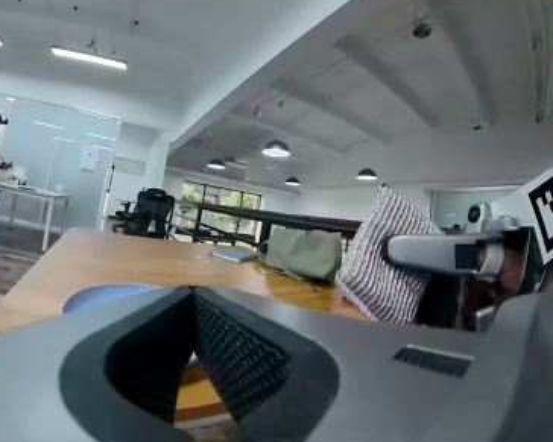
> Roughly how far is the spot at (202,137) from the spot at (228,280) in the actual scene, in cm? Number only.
552.4
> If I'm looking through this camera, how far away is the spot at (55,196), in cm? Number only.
190.7
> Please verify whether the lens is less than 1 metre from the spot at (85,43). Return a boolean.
false
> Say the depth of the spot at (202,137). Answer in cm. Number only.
540.8
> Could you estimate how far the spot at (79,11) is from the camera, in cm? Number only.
158.8
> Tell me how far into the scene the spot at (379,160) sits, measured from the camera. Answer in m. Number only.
5.985
